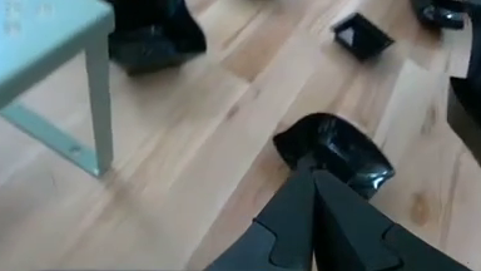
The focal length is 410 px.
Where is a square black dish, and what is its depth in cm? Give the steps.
Pixel: (361, 38)
Edge pixels: (341, 22), (380, 53)
Size in pixels = √((380 − 341)² + (53 − 22)²) = 50 px
Physical size ≈ 6.0 cm
Distance from the camera = focal length × physical size ÷ size in pixels = 410 × 6.0 ÷ 50 = 49.2 cm
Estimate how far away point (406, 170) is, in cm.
39.6
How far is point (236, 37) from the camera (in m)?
0.43
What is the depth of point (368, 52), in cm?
47.1
